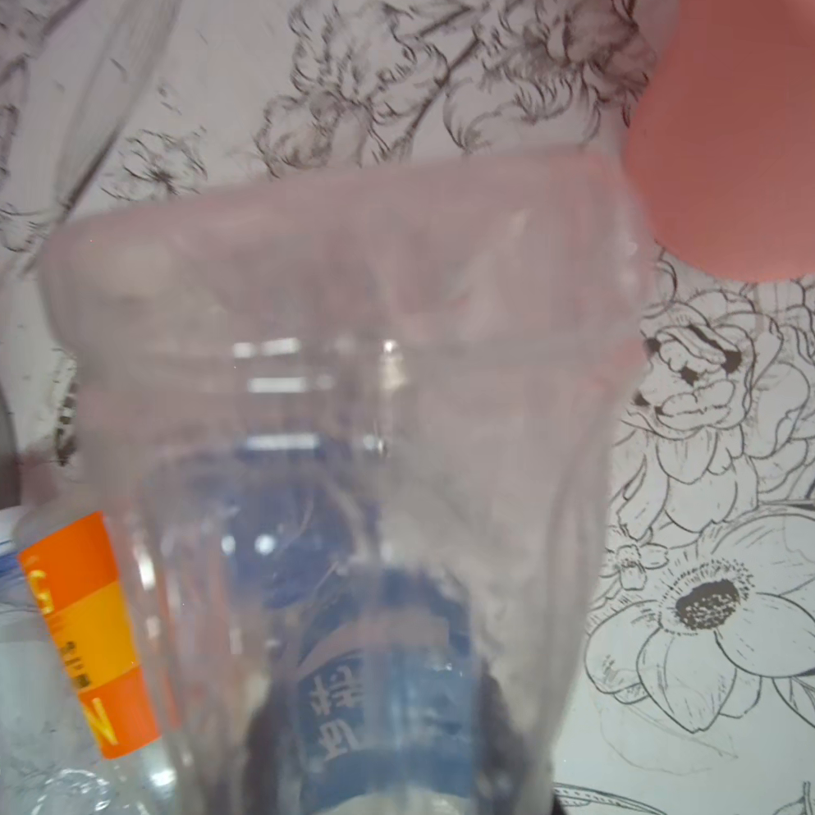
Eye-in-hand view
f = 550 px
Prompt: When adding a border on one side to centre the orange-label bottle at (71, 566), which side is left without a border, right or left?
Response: right

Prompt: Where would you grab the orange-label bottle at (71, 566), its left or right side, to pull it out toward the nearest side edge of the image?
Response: left

